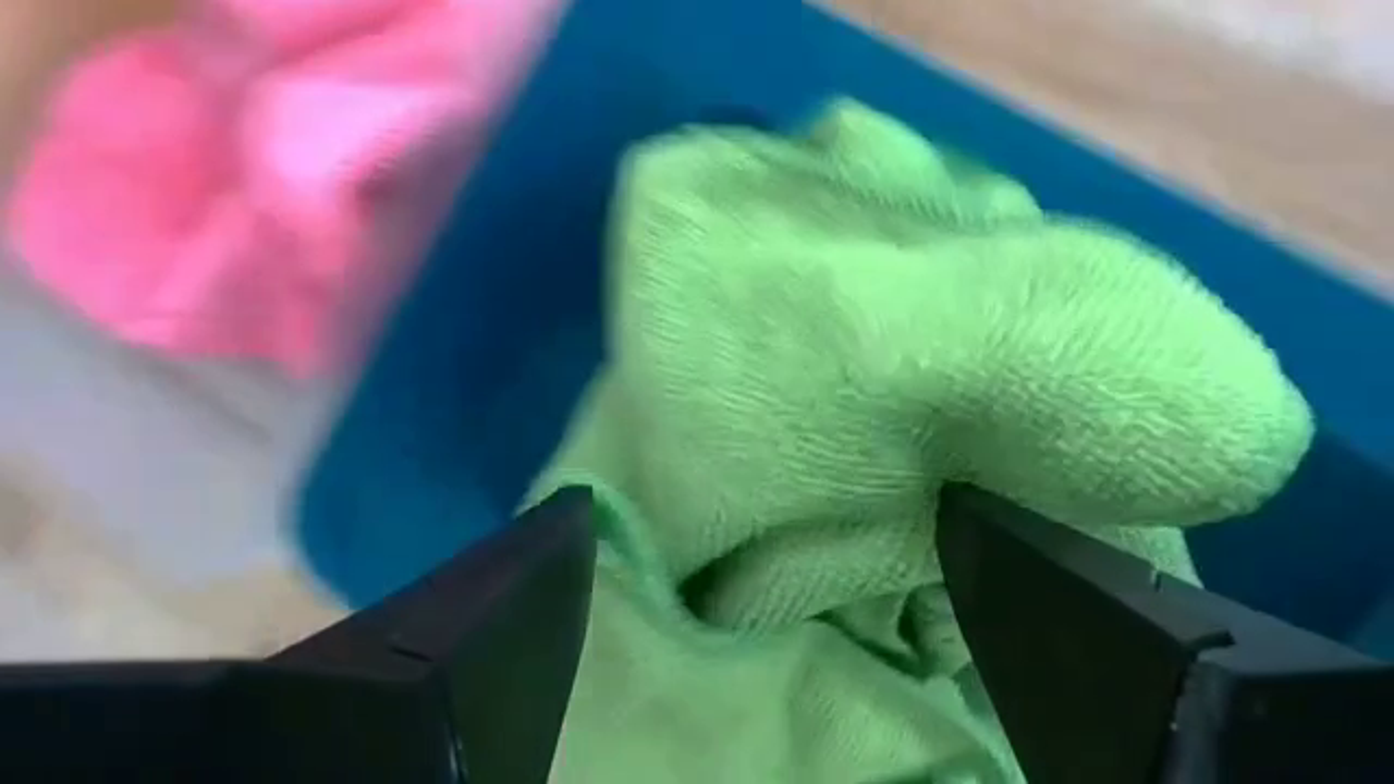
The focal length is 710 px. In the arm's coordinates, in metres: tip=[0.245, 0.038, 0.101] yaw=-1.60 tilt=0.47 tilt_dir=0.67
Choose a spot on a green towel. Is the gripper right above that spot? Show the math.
Green towel: at (894, 336)
Going straight down, the gripper lands at: (775, 514)
Gap right in the picture ≈ 0.018 m
Gap up in the picture ≈ 0.027 m
Picture right, in the arm's axes = (cos(yaw), sin(yaw)) = (cos(-1.60), sin(-1.60)) = (-0.029, -1.000)
Picture up, in the arm's axes = (-sin(yaw), cos(yaw)) = (1.000, -0.029)
Move = gap right × picture right + gap up × picture up = 0.018 × (-0.029, -1.000) + 0.027 × (1.000, -0.029) = (0.026, -0.019) m
Goal = tip + move = (0.245, 0.038) + (0.026, -0.019) = (0.271, 0.019) m
Length of the move = √(0.026² + (-0.019)²) = 0.032 m
Lined up (within 0.02 m)? 0.032 ≥ 0.02, so no
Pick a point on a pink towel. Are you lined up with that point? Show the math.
Pink towel: at (181, 138)
Going straight down, the gripper lands at: (775, 514)
Gap right in the picture ≈ -0.224 m
Gap up in the picture ≈ 0.106 m
Picture right, in the arm's axes = (cos(yaw), sin(yaw)) = (cos(-1.60), sin(-1.60)) = (-0.029, -1.000)
Picture up, in the arm's axes = (-sin(yaw), cos(yaw)) = (1.000, -0.029)
Move = gap right × picture right + gap up × picture up = -0.224 × (-0.029, -1.000) + 0.106 × (1.000, -0.029) = (0.112, 0.221) m
Goal = tip + move = (0.245, 0.038) + (0.112, 0.221) = (0.357, 0.259) m
Length of the move = √(0.112² + 0.221²) = 0.248 m
Lined up (within 0.02 m)? 0.248 ≥ 0.02, so no
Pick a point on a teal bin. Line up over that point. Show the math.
Teal bin: at (451, 423)
Going straight down, the gripper lands at: (775, 514)
Gap right in the picture ≈ -0.130 m
Gap up in the picture ≈ 0.008 m
Picture right, in the arm's axes = (cos(yaw), sin(yaw)) = (cos(-1.60), sin(-1.60)) = (-0.029, -1.000)
Picture up, in the arm's axes = (-sin(yaw), cos(yaw)) = (1.000, -0.029)
Move = gap right × picture right + gap up × picture up = -0.130 × (-0.029, -1.000) + 0.008 × (1.000, -0.029) = (0.012, 0.130) m
Goal = tip + move = (0.245, 0.038) + (0.012, 0.130) = (0.257, 0.168) m
Length of the move = √(0.012² + 0.130²) = 0.131 m
Lined up before moving (within 0.02 m)? 0.131 ≥ 0.02, so no
